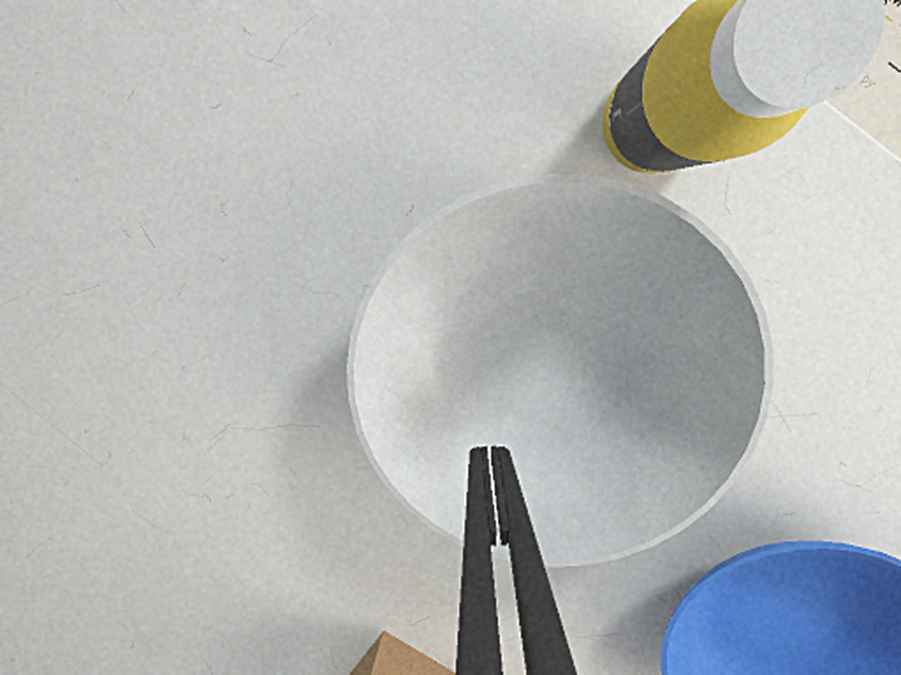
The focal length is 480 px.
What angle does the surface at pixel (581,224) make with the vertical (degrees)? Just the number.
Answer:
42
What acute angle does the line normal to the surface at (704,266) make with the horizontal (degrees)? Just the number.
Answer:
27
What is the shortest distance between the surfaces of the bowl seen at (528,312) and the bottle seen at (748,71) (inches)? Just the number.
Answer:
0.4
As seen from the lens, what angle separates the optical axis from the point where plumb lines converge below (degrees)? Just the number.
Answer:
17
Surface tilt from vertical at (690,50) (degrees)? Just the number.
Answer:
24
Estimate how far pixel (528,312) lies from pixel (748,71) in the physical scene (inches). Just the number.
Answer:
5.5
